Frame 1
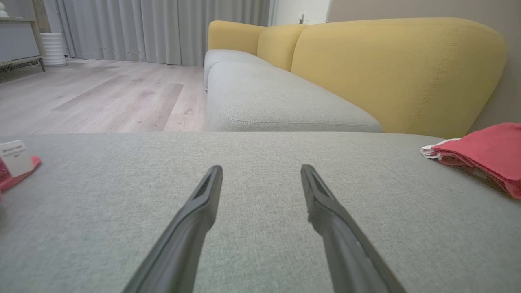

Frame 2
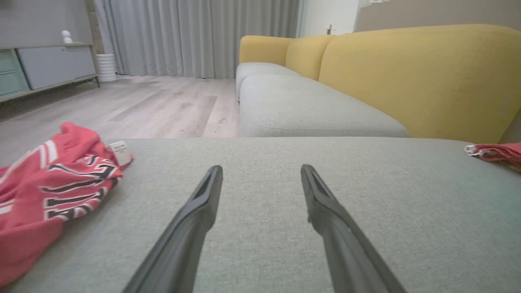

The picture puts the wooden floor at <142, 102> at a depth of 192cm.
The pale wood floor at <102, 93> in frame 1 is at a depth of 156cm.
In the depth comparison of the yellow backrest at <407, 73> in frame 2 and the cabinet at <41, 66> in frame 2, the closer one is the yellow backrest.
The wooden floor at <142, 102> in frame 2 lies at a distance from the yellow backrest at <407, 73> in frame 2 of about 209cm.
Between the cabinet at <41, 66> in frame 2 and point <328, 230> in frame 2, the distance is 255cm.
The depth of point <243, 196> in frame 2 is 24cm.
